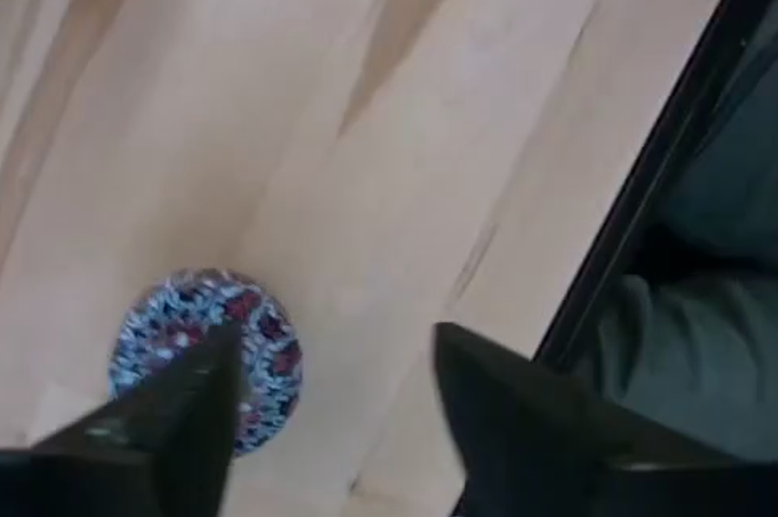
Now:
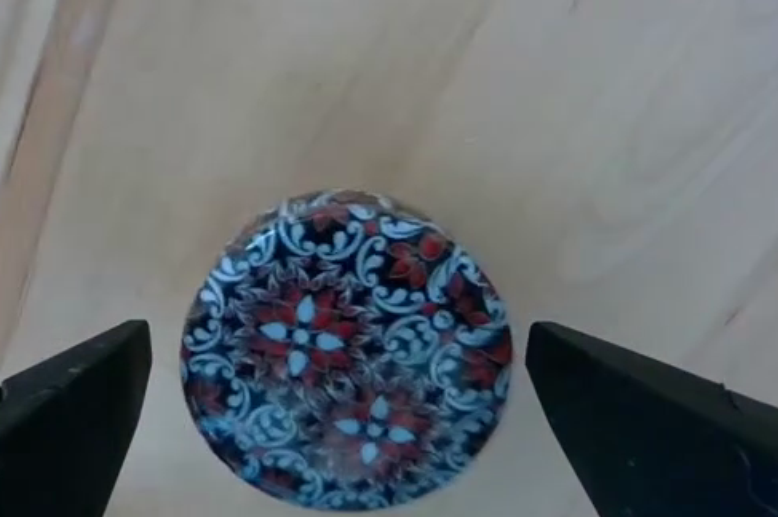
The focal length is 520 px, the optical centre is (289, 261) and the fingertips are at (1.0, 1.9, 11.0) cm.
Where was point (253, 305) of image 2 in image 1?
[148, 343]
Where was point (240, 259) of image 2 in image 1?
[143, 314]
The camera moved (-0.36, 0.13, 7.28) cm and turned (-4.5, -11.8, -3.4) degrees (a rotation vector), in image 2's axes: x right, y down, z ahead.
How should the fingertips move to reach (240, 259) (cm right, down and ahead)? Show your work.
In image 1: (143, 314)
Lens distortion: small, but there's too little parallax to triangulate reliably
Depth ~ 9.1 cm
Right of the camera = (x - centre x) * depth / focal length = (240 - 289) * 9.1 / 520 = -0.9 cm
Down from the camera = (y - centre y) * depth / focal length = (259 - 261) * 9.1 / 520 = 0.0 cm
From the fingertips = (right, down, depth) - fingertips = (-0.9, 0.0, 9.1) - (1.0, 1.9, 11.0) = (-1.9, -1.9, -1.9) cm
Between the fingers? no
